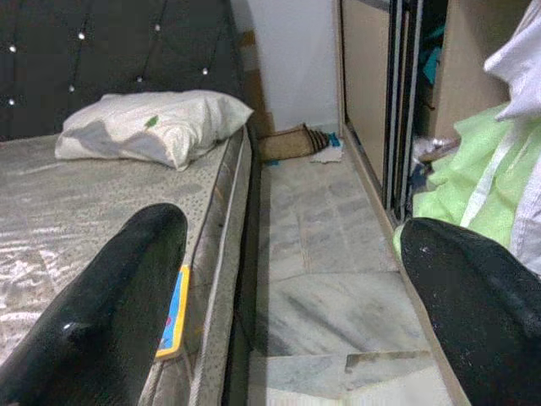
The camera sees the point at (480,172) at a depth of 65.6 cm.
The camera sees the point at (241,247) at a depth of 101.2 cm.
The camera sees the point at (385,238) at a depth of 122.8 cm.
